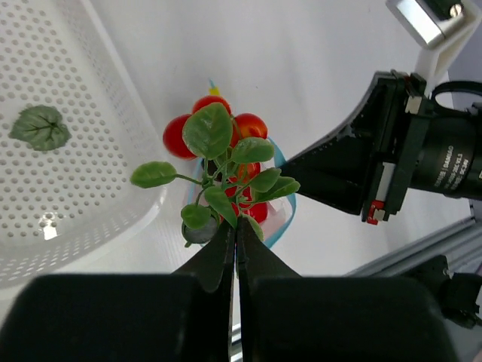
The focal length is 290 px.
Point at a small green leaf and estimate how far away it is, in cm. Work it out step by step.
Pixel: (41, 127)
Opposite edges: (33, 148), (53, 107)
Span in the image = √((53 − 33)² + (148 − 107)²) = 46 px
True span ≈ 5.5 cm
Depth = focal length × true span / span in the image = 290 × 5.5 / 46 = 34.7 cm
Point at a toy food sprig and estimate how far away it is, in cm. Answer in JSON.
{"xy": [218, 139], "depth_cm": 14.1}
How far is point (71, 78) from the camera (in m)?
0.363
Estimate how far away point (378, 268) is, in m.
0.577
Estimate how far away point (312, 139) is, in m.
0.515
